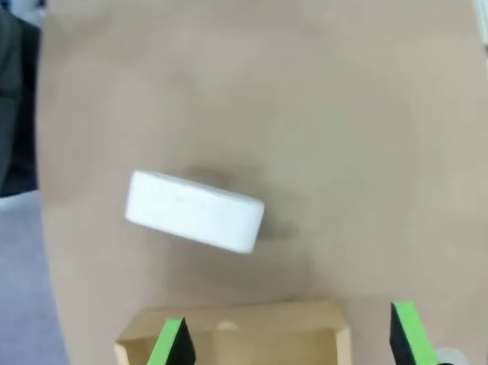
1. open gripper how much for the white block at (220,218)?
Just about 53 mm.
